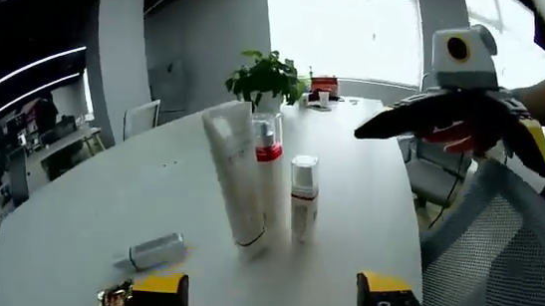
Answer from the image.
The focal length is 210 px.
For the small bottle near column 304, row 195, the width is 3.0 centimetres.
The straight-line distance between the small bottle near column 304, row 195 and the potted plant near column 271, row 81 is 80.3 centimetres.
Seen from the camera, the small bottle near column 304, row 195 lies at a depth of 23.5 centimetres.
